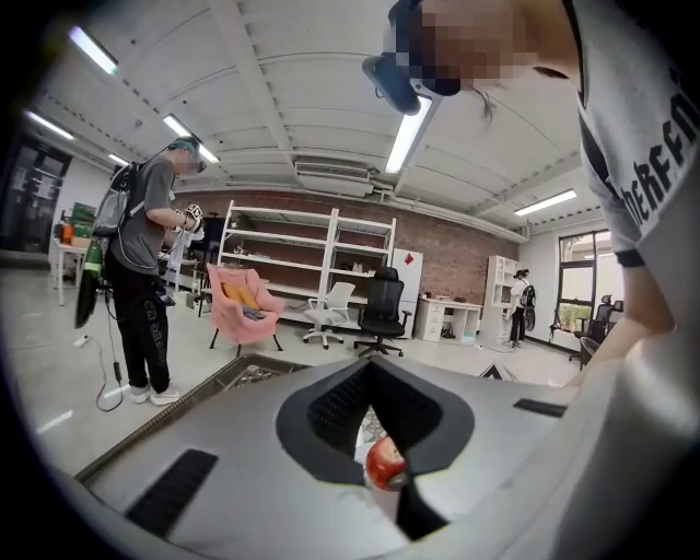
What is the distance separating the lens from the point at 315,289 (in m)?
2.765

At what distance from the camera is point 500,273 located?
2.949 meters

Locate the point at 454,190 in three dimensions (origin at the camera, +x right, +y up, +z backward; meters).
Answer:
(1.735, 1.530, -2.477)

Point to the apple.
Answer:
(385, 464)

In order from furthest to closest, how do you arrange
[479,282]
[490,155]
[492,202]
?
[479,282] > [492,202] > [490,155]

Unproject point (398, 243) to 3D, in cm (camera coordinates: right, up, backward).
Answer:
(78.7, 62.8, -299.5)

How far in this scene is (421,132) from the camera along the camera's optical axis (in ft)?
4.694

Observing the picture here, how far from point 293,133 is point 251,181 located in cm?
183.9

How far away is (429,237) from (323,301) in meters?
2.337

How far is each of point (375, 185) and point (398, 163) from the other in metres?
0.857

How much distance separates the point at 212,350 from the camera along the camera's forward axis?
1.119 meters

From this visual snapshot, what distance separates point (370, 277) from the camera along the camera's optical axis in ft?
7.278

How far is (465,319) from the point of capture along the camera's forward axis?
102.46 inches

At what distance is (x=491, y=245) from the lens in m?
3.148

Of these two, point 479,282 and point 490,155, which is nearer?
point 490,155

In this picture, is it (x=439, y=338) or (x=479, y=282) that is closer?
(x=439, y=338)

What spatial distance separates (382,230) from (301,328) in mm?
1963

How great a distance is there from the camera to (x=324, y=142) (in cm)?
186.5
